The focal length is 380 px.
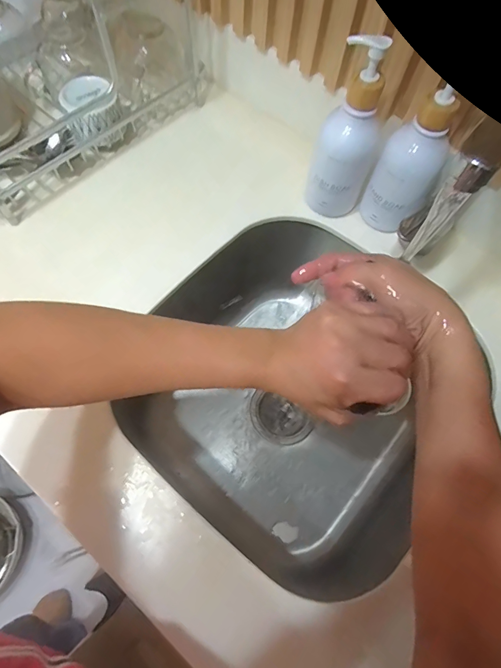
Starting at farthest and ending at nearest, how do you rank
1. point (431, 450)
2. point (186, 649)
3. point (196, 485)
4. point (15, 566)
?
point (15, 566) > point (196, 485) > point (186, 649) > point (431, 450)

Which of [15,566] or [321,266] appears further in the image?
[15,566]

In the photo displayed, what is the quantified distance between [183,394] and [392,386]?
41.8cm

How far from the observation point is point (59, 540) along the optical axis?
1.067 metres

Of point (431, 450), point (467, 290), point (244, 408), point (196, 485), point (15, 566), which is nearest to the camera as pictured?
point (431, 450)

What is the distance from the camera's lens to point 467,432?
26.1 centimetres

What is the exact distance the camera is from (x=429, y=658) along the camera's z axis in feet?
0.710

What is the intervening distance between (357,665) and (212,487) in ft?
0.948

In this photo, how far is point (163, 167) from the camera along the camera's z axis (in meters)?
0.591

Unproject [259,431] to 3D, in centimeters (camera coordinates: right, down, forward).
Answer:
(1.4, 16.0, 61.8)

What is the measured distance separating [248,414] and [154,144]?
0.450 m

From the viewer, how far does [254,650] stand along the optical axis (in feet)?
1.105

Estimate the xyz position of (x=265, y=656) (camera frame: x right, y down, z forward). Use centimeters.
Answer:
(1.4, 28.5, 33.5)

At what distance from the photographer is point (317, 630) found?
1.121 ft

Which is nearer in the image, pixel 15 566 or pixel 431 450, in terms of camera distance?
pixel 431 450

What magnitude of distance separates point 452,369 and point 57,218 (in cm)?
52.1

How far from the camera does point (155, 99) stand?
0.553 meters

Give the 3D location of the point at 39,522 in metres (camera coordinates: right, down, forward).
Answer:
(-0.600, 0.536, 1.074)

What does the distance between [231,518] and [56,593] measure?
2.658 ft

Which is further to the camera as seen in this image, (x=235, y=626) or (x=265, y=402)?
(x=265, y=402)

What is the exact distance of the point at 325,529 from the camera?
0.542m

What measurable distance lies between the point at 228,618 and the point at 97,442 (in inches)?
8.26

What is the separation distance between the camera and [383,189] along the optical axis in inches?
18.48
